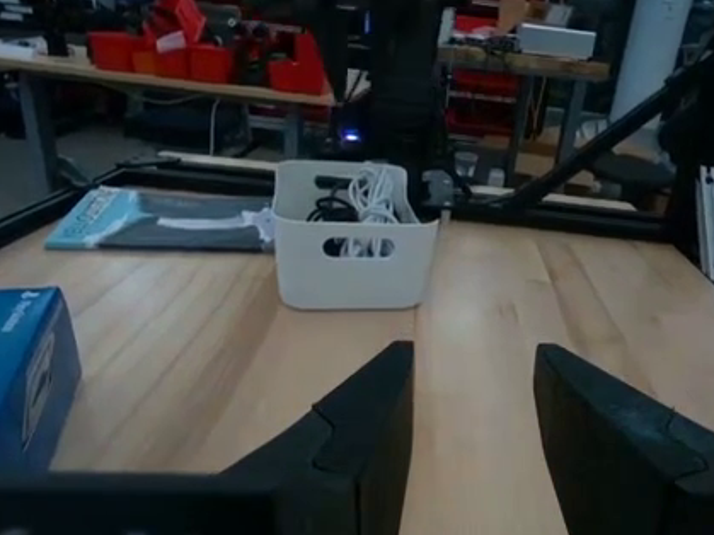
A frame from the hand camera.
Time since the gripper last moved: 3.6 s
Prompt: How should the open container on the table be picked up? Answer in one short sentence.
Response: Grip it by the rim or the handle hole and keep it level so nothing spills out.

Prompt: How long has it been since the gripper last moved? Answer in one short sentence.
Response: It has been 3.6 seconds since the gripper last moved.

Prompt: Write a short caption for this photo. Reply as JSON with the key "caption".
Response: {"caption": "A robot gripper's view of a wooden table in a workshop, with storage and packaging on it"}

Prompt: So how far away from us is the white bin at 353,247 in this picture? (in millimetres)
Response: 455 millimetres

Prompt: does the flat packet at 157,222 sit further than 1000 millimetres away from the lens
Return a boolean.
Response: False

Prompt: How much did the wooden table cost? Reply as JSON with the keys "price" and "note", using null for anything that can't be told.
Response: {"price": null, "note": "The photo doesn't show what the table cost."}

